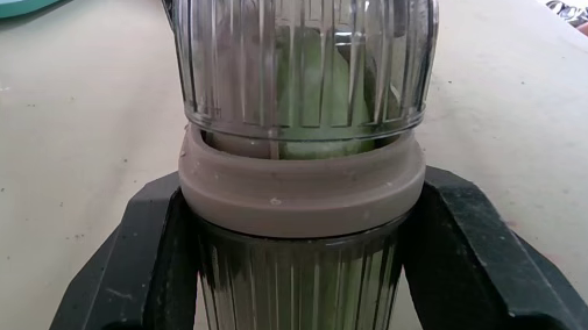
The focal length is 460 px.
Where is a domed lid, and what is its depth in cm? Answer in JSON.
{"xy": [307, 13], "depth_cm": 6.2}
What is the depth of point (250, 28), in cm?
6.5
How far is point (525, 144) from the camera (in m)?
0.222
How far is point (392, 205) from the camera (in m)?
0.069
